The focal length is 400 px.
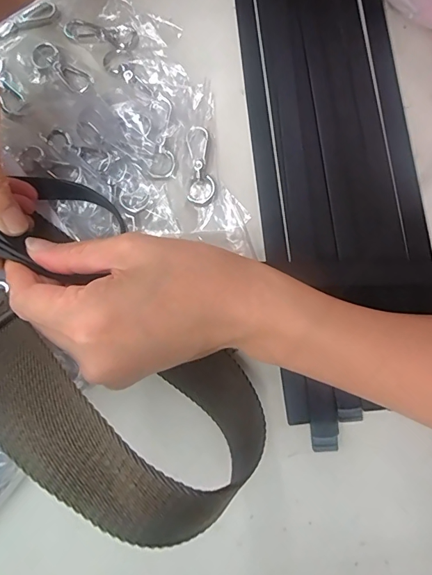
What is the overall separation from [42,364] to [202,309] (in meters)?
0.078

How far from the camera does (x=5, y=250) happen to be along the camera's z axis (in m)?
0.220

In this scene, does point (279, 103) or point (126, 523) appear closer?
point (126, 523)

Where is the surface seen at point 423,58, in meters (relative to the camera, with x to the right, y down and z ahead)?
(0.159, -0.175, 0.275)

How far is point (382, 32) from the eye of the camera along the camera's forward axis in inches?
10.93

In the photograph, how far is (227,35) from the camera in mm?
283

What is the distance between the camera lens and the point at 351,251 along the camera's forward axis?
262 millimetres

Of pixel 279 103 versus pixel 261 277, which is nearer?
pixel 261 277

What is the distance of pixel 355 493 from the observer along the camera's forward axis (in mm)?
261

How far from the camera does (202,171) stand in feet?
0.895

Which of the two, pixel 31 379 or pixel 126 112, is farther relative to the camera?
pixel 126 112

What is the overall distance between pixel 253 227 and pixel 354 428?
0.140 m

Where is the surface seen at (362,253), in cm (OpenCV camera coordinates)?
(9.7, -2.4, 26.1)

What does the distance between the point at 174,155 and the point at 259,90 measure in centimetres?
8.3

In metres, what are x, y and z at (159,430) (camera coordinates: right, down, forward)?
(-0.035, 0.087, 0.277)

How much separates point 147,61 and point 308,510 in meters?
0.322

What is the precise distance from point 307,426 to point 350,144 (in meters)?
0.191

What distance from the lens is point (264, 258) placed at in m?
0.265

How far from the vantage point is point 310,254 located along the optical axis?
262 millimetres

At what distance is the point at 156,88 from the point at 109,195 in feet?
0.287

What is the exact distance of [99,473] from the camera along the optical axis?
18.1 centimetres
